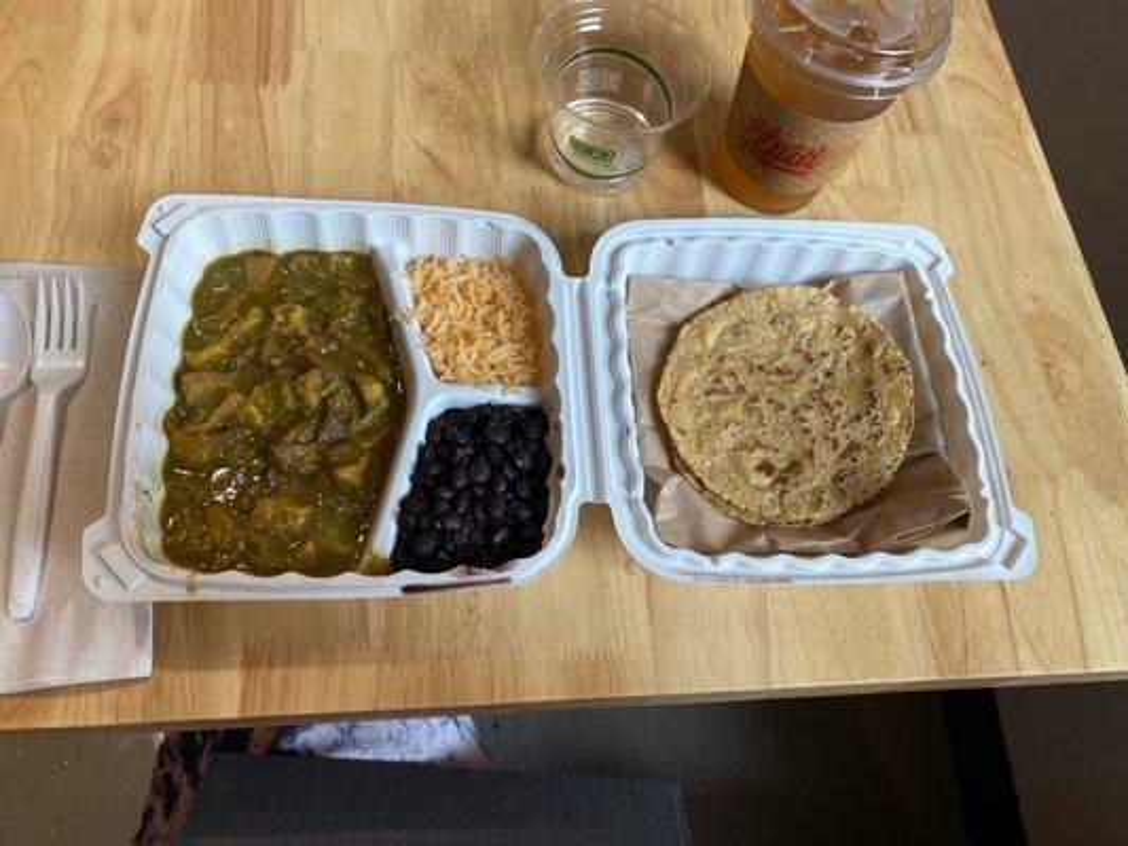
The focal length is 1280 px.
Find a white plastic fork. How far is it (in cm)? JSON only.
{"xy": [47, 430], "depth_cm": 63.1}
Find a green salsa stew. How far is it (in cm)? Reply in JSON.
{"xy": [280, 415], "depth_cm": 65.4}
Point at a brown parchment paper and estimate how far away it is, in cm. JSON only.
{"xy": [860, 527], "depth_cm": 66.7}
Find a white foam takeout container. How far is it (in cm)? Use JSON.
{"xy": [566, 381], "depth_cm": 65.5}
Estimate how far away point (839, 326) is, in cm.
71.5
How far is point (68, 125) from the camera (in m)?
0.731
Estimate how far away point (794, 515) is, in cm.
67.0
